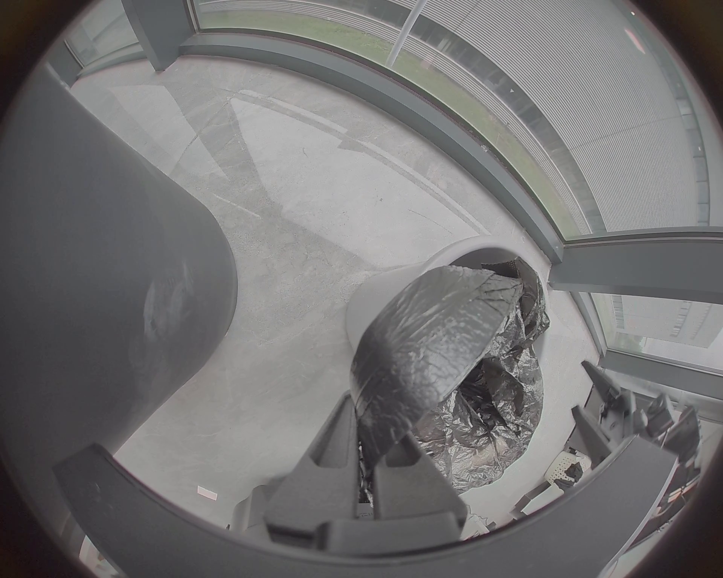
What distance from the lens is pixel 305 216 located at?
315 millimetres

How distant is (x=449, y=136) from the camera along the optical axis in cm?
32.8

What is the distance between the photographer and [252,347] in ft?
1.012

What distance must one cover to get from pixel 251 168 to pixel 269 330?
290 millimetres

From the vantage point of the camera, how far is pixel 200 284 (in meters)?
0.166

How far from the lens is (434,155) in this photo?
0.361 metres

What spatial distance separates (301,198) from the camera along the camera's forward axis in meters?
0.309

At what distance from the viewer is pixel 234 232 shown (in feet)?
0.946

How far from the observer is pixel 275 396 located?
1.055 feet

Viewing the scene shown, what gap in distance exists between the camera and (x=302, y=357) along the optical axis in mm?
332

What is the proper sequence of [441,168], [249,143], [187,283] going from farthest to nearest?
[441,168], [249,143], [187,283]

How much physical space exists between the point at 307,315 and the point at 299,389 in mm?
145

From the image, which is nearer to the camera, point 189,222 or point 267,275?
point 189,222

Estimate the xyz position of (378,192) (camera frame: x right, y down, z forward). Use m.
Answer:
(0.031, -0.180, 0.340)

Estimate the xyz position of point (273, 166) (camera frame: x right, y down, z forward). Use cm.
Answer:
(-15.7, -21.7, 28.8)

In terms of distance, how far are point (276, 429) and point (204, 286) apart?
326 millimetres

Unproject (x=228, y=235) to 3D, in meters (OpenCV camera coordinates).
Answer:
(-0.229, -0.092, 0.286)

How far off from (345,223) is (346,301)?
5.47 inches

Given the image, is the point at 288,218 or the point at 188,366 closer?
the point at 188,366

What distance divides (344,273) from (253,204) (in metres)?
0.201

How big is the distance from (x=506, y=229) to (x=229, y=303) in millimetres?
627

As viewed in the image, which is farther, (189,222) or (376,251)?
(376,251)

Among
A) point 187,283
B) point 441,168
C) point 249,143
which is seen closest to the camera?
point 187,283
